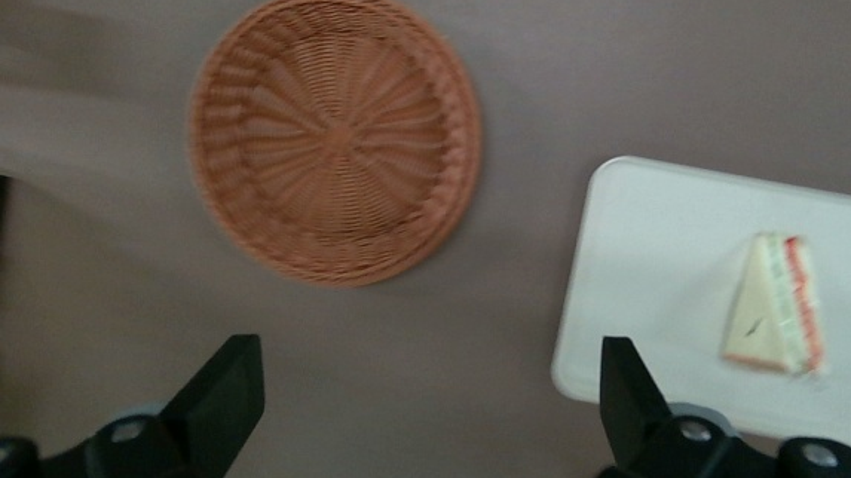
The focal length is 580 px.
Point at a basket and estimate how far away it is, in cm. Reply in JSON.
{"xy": [334, 134], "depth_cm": 60.4}
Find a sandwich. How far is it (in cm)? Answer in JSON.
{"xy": [775, 308], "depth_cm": 60.4}
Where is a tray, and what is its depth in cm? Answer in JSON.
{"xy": [669, 241], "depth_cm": 60.6}
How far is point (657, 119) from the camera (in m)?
0.598
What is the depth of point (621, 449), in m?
0.127
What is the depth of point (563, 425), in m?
0.631
